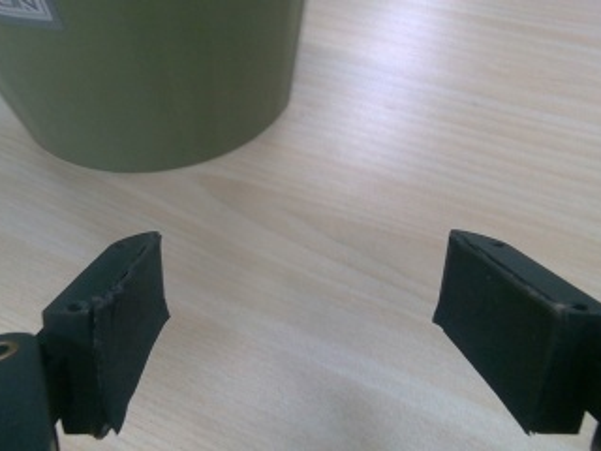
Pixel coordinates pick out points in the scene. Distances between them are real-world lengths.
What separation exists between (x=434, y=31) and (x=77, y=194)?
0.844 feet

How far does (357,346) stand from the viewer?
0.511 feet

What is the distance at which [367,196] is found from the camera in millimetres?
199

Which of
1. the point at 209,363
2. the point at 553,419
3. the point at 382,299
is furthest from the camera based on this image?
the point at 382,299

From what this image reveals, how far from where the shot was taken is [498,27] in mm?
302

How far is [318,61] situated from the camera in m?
0.264

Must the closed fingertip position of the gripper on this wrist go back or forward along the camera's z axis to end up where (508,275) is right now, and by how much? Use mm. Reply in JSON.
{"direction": "back", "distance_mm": 33}

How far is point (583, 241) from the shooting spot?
19.2 centimetres

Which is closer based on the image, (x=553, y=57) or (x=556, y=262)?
(x=556, y=262)

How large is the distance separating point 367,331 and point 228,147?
11.1 cm

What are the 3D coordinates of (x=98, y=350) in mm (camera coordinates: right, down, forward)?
(-32, 20, 62)

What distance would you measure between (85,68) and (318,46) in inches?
6.69

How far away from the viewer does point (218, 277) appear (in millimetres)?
168

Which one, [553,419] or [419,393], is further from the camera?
[419,393]

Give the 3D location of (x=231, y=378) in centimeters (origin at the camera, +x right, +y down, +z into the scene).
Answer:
(-2.5, 5.5, 14.5)

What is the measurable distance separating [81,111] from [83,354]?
135mm

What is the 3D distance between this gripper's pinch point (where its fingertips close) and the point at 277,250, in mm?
66

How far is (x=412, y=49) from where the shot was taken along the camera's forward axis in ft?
0.912

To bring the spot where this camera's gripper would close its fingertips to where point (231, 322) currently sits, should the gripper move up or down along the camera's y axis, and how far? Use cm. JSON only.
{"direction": "down", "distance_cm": 3.1}

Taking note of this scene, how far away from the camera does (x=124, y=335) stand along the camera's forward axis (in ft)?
0.235

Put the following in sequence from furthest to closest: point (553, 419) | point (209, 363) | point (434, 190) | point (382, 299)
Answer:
point (434, 190) → point (382, 299) → point (209, 363) → point (553, 419)

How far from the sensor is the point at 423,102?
24.5 cm

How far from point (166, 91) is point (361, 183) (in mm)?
100

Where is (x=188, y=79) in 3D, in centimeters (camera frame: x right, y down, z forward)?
(-4.5, -5.9, 16.1)

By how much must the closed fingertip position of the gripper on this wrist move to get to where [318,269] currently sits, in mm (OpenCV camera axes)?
(9, 12, 61)

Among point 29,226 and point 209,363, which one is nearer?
point 209,363

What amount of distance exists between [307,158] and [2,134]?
16.6 cm
